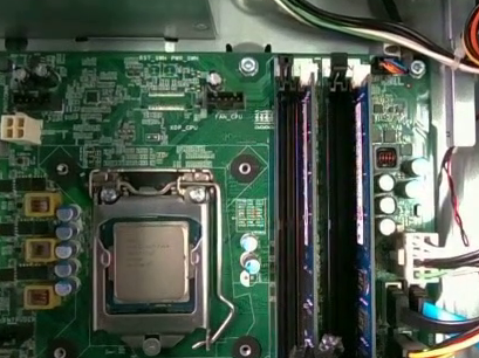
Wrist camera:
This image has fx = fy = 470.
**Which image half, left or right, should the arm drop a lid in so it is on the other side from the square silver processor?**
right

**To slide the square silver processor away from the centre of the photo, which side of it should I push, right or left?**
right

